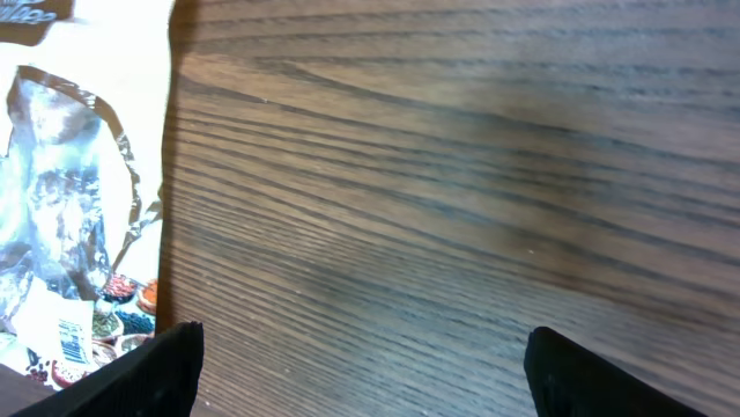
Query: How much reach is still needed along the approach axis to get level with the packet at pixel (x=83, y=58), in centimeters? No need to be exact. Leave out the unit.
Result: 9
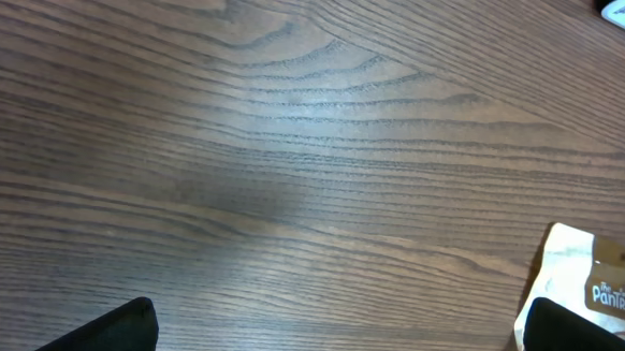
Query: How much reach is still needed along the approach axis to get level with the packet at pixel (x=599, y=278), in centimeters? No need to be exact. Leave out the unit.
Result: 21
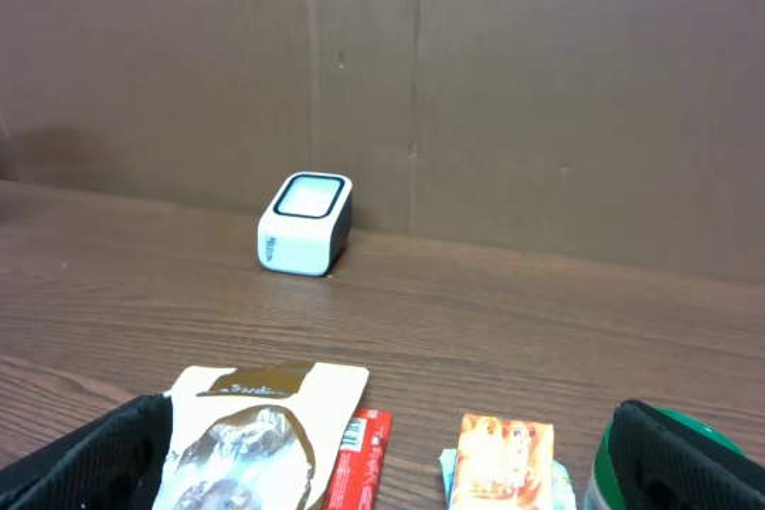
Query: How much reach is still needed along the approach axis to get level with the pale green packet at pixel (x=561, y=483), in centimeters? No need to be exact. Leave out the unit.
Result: 10
